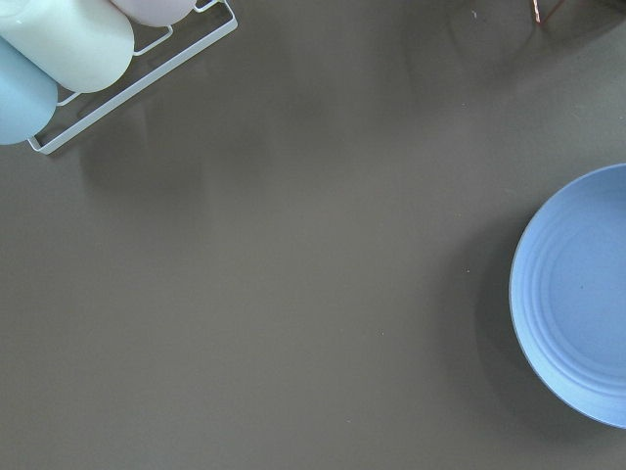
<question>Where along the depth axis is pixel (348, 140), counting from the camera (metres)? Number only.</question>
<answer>0.427</answer>
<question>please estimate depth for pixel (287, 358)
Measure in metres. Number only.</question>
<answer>0.416</answer>
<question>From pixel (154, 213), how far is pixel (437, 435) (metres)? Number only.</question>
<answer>0.330</answer>
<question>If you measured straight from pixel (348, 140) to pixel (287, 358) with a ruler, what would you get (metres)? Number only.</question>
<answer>0.210</answer>
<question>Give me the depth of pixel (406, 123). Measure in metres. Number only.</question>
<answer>0.425</answer>
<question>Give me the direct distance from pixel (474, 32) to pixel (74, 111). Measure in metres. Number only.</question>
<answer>0.388</answer>
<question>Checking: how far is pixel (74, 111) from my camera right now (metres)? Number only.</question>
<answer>0.438</answer>
